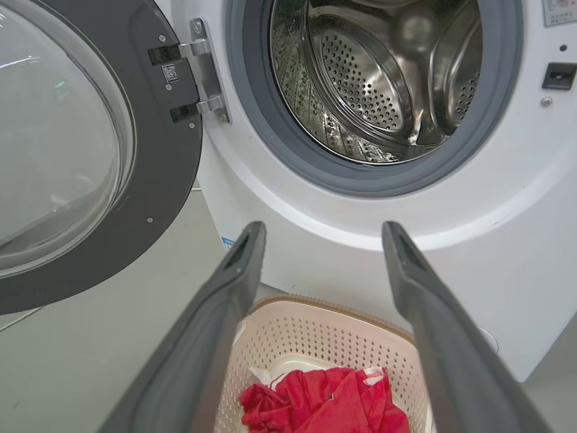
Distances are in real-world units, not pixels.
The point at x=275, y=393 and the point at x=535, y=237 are 17.2 in apart.
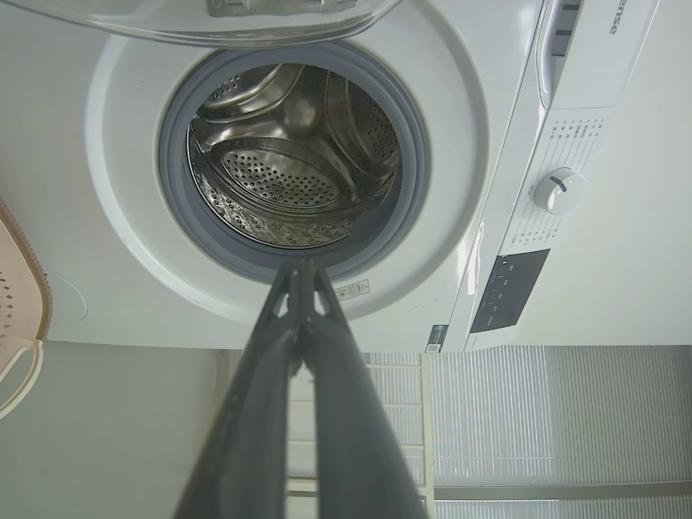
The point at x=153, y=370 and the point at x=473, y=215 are 41.6 in apart.
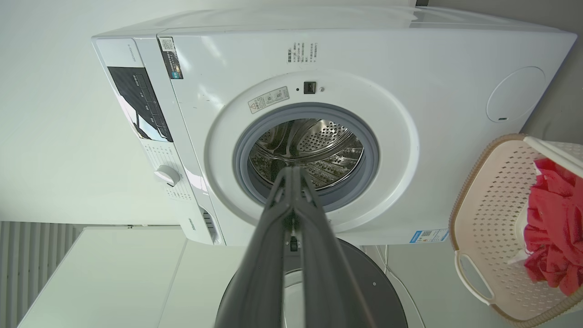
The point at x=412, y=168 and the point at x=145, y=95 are 23.0 in apart.
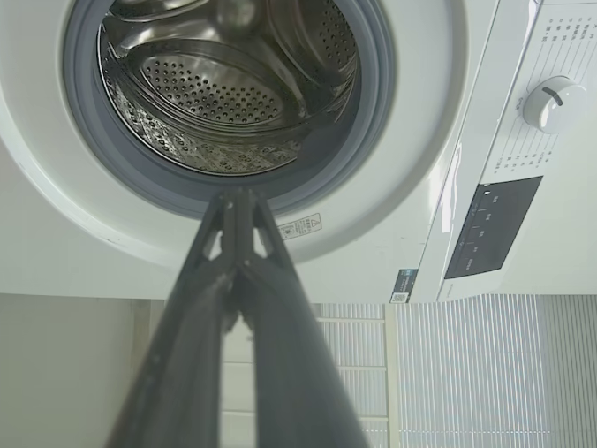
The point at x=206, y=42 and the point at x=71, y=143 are 15.8 in apart.
